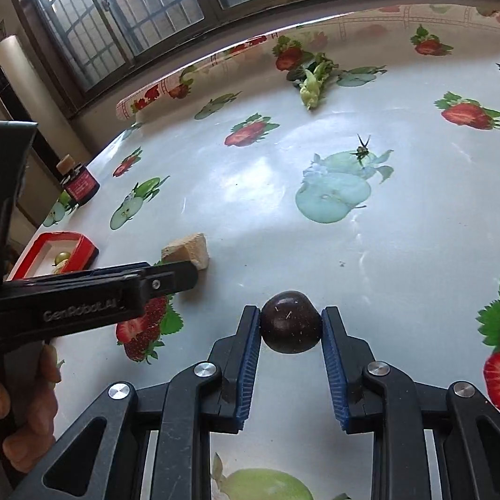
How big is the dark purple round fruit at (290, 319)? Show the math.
Real size ≈ 2.5 cm
Edges: (290, 290), (290, 353)
Apparent size = 353 − 290 = 63 px
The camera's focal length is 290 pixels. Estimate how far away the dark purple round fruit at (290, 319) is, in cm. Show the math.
Depth = focal length × real size / apparent size = 290 × 2.5 / 63 = 11.5 cm
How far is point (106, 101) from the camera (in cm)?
147.0
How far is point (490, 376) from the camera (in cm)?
10.7
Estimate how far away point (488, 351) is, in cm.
11.5
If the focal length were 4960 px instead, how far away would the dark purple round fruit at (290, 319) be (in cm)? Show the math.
Depth = focal length × real size / apparent size = 4960 × 2.5 / 63 = 196.8 cm
